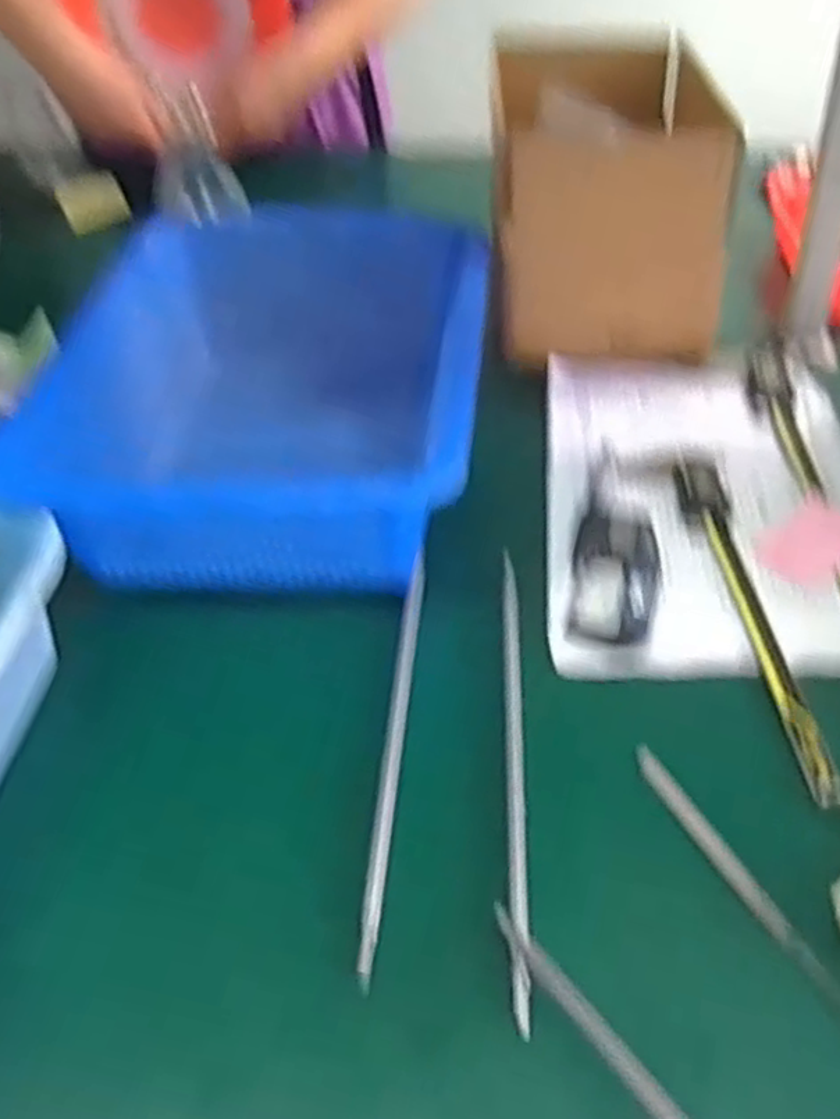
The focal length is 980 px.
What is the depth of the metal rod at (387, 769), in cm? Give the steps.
Edge pixels: (418, 551), (362, 990)
True size ≈ 23.6 cm
Size in pixels = sqrt((418 - 362)^2 + (990 - 551)^2) = 443 px
Distance = focal length * true size / size in pixels = 980 * 23.6 / 443 = 52.2 cm
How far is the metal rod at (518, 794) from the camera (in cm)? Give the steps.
Edge pixels: (512, 560), (521, 1037)
True size ≈ 25.0 cm
Size in pixels = sqrt((521 - 512)^2 + (1037 - 560)^2) = 477 px
Distance = focal length * true size / size in pixels = 980 * 25.0 / 477 = 51.4 cm
